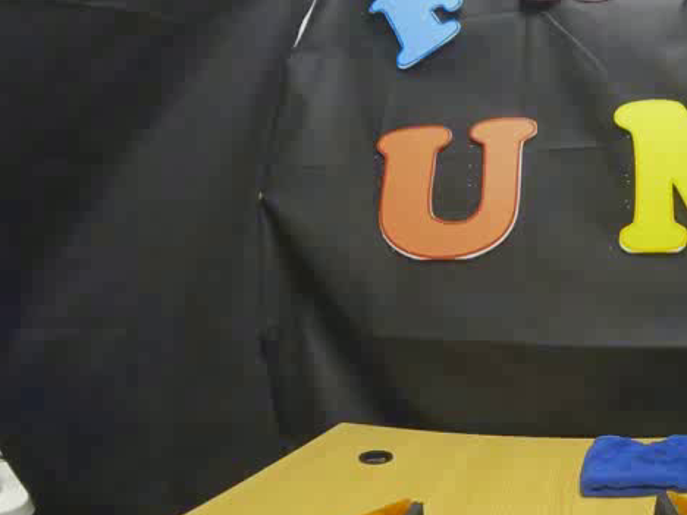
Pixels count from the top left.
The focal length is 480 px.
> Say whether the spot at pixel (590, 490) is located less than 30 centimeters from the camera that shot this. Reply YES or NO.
NO
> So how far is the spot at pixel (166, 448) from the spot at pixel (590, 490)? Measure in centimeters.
72.9
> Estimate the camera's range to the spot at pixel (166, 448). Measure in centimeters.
77.9
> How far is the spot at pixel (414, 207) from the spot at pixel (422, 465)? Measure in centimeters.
50.0
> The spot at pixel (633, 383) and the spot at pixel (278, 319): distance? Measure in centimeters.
68.1
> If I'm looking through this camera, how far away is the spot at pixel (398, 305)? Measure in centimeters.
81.9
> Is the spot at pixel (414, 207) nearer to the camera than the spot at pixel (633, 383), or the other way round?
spot at pixel (633, 383)
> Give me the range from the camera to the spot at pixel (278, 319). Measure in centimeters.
95.3
